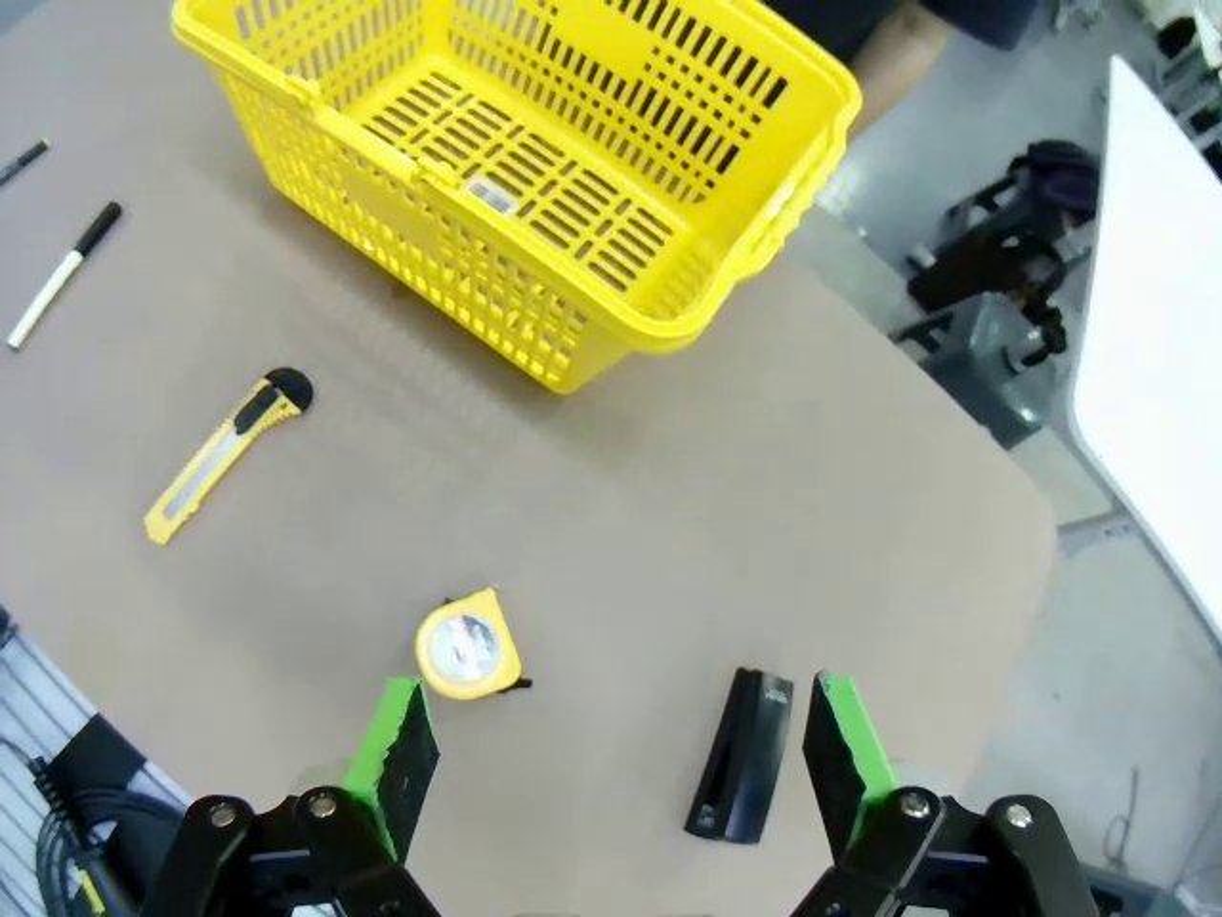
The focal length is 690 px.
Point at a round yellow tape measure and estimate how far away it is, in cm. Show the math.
Position in the image: (468, 660)
Endpoints: (447, 603), (482, 695)
Apparent size = √((482 − 447)² + (695 − 603)²) = 98 px
Real size ≈ 5.9 cm
Distance from the camera = focal length × real size ÷ apparent size = 690 × 5.9 ÷ 98 = 41.5 cm
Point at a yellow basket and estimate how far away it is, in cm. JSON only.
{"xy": [569, 170], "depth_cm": 51.4}
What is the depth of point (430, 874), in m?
0.376
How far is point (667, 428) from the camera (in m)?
0.487
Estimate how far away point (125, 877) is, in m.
0.400
